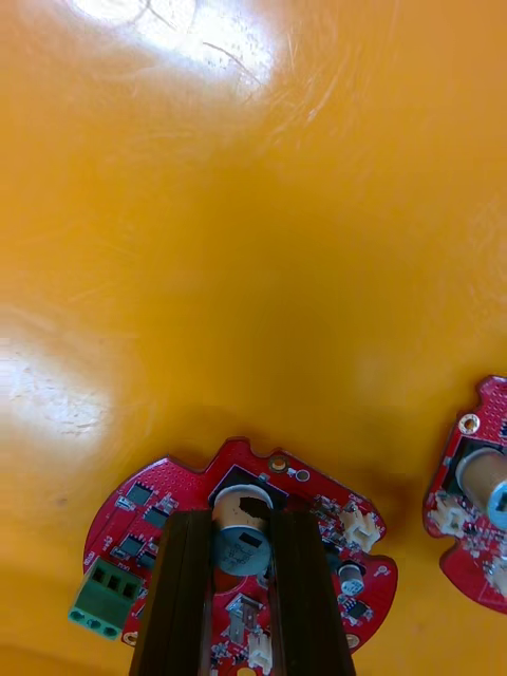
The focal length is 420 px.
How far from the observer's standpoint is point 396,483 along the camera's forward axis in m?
0.130

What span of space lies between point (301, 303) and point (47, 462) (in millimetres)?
89

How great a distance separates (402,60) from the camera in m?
0.089

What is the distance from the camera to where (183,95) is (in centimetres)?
9.0

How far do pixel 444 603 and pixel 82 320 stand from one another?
0.534 ft

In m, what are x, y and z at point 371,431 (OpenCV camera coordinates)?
(0.038, 0.031, 0.123)

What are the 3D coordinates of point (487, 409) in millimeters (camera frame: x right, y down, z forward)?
(68, 23, 115)

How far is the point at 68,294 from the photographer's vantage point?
106 mm

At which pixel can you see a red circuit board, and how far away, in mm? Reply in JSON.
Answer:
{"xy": [138, 518], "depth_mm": 116}

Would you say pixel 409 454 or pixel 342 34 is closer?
pixel 342 34

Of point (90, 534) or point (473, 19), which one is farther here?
point (90, 534)

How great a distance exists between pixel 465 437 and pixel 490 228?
57 mm

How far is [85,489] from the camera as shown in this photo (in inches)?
5.05

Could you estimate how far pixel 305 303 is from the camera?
0.355 feet

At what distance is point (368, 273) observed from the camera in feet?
0.347

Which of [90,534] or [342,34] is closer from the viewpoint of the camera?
[342,34]

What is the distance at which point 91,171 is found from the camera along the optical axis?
0.313 feet

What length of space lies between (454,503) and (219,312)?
0.084m
